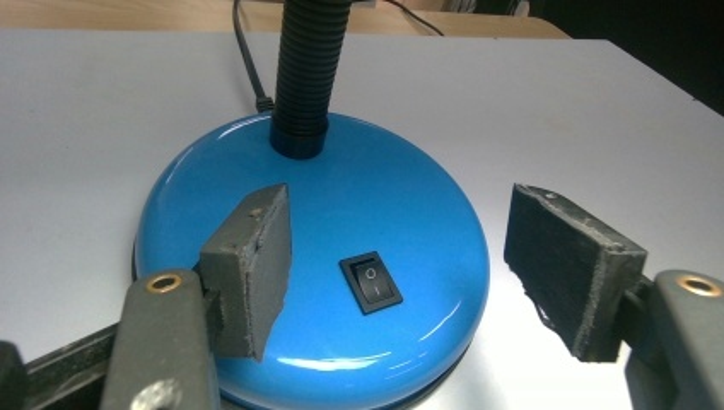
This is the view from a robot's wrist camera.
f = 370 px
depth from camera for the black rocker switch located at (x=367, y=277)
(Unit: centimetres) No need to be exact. 13
